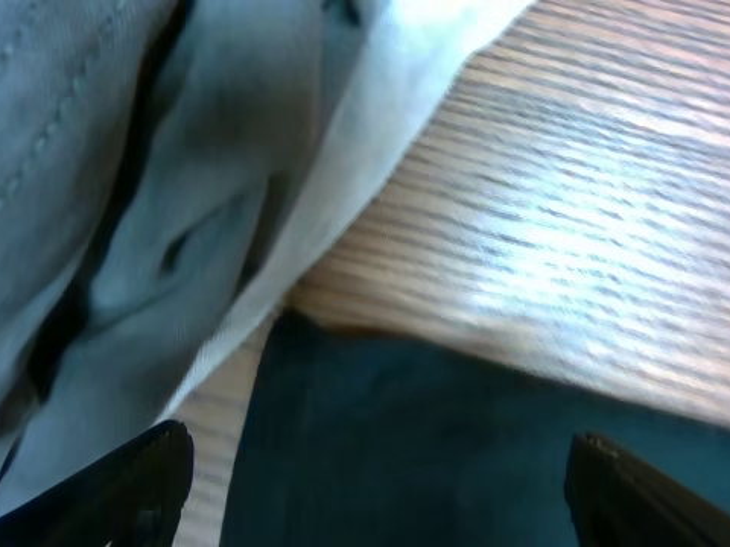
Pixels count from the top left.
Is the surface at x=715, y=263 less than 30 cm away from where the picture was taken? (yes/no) yes
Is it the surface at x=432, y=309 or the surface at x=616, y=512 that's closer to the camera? the surface at x=616, y=512
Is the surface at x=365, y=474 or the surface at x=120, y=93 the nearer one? the surface at x=120, y=93
